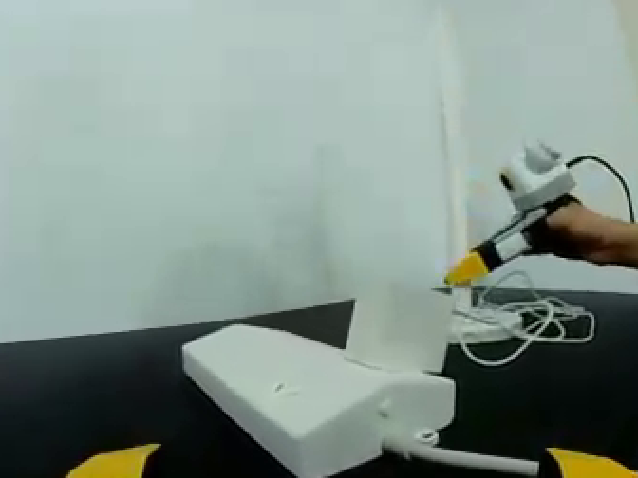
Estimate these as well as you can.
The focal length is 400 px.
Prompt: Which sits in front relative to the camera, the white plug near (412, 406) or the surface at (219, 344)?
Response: white plug near (412, 406)

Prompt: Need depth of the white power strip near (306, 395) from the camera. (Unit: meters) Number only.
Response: 0.189

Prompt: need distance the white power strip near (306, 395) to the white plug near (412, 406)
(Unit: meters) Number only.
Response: 0.055

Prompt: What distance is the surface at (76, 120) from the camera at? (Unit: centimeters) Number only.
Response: 51.0

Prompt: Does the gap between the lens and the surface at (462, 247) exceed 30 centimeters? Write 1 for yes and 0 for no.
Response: 1

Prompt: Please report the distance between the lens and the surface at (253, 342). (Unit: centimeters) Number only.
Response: 29.6

